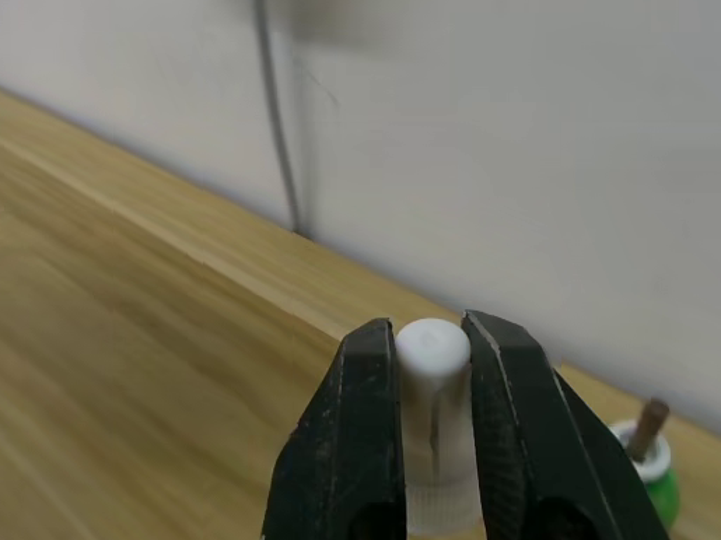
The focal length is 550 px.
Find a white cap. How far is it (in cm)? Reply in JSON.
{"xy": [434, 425], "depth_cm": 9.3}
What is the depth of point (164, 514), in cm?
22.2
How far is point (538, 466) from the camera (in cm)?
6.3
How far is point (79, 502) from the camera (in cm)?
22.5
